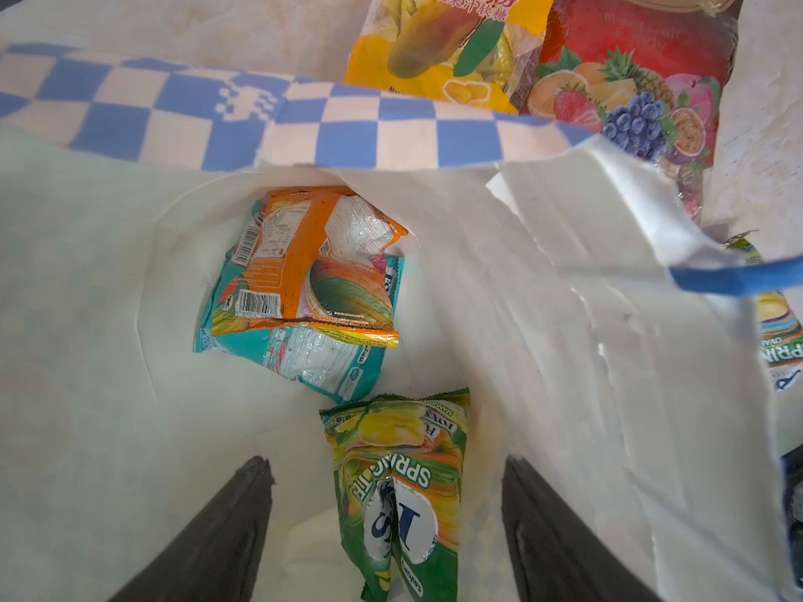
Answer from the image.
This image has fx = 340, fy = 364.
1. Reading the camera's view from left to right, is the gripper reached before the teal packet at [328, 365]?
no
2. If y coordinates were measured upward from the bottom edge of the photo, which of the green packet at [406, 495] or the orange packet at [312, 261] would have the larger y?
the orange packet
